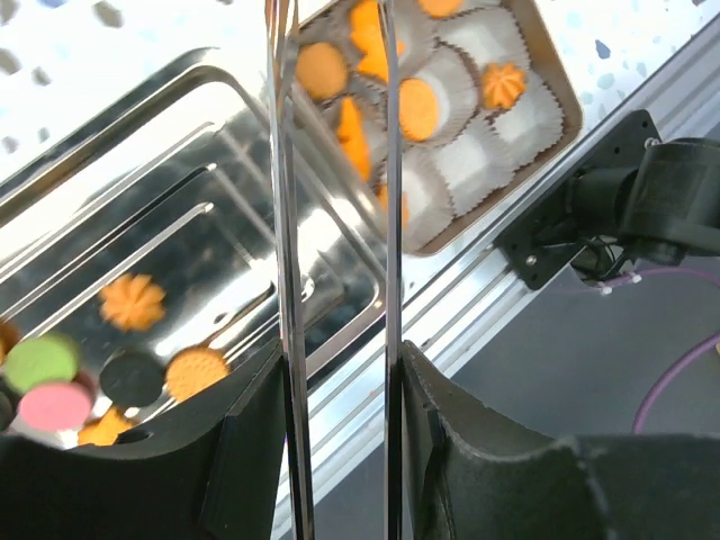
Prompt: Looking from the camera, on which side of the round orange cookie @ (196, 368) would you fail to find the green cookie @ (43, 359), left or right?
Response: right

Prompt: If x increases rightward in the image, is the image x of the green cookie @ (43, 359) minus the image x of the round orange cookie @ (196, 368) positive or negative?
Response: negative

